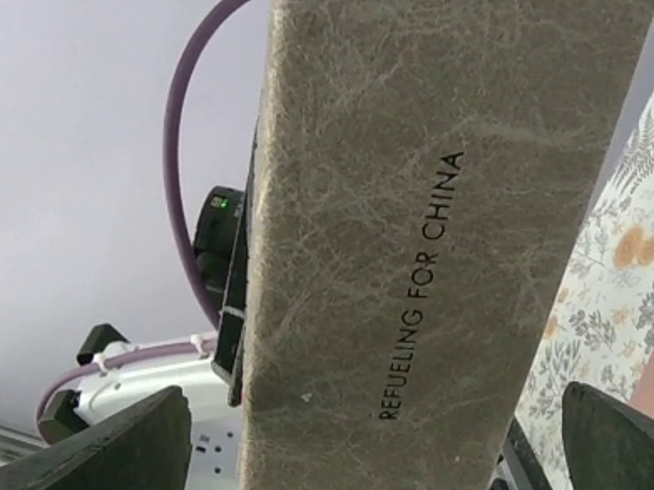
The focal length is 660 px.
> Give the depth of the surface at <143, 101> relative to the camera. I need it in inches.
32.2 inches
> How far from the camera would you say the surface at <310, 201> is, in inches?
4.9 inches
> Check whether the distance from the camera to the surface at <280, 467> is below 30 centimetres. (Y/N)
Y
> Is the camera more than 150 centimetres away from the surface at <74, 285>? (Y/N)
N
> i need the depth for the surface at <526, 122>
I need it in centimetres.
11.7 centimetres
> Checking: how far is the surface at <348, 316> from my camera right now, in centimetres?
13.6 centimetres
